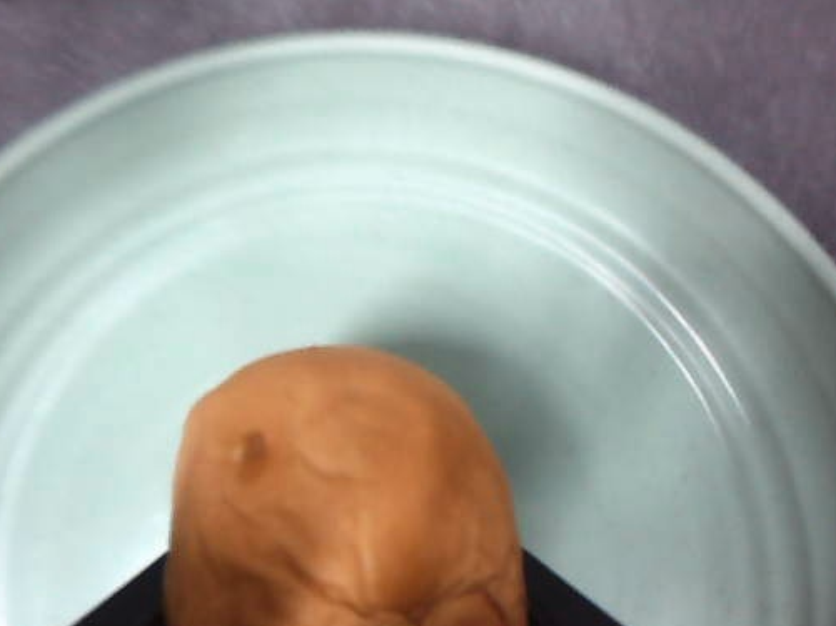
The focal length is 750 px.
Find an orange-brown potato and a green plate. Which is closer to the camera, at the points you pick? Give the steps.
Orange-brown potato: at (347, 610), depth ≈ 8.6 cm
Green plate: at (469, 209), depth ≈ 14.6 cm
Depths: 8.6 < 14.6
Closer: orange-brown potato
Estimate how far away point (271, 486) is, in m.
0.093
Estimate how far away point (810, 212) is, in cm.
15.0
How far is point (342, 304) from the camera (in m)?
0.149
